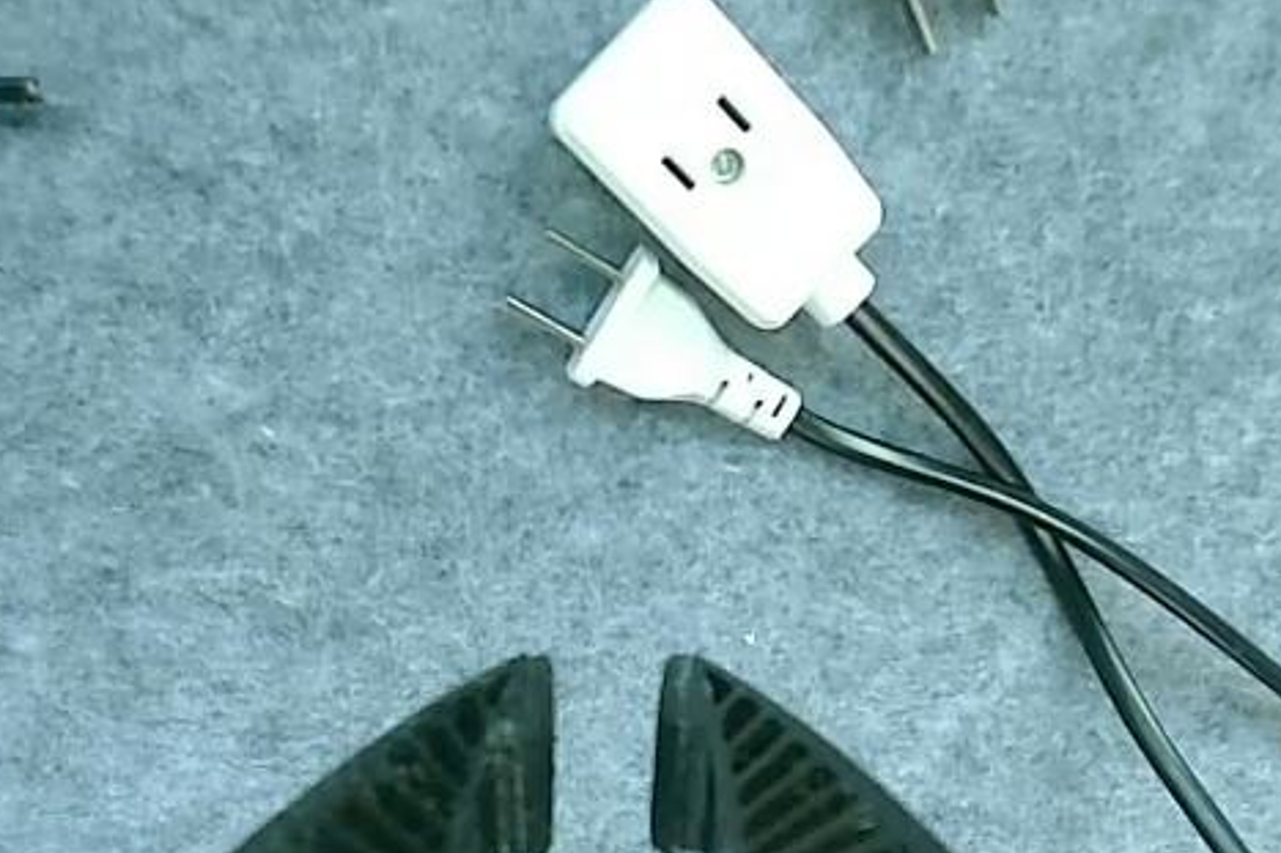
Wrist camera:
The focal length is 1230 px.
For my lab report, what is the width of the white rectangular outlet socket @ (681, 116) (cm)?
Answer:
3.0 cm
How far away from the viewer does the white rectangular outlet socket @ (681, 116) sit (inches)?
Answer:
7.3 in
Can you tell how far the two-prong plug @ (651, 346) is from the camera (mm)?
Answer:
203 mm
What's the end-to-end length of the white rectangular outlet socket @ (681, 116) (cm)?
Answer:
5.6 cm
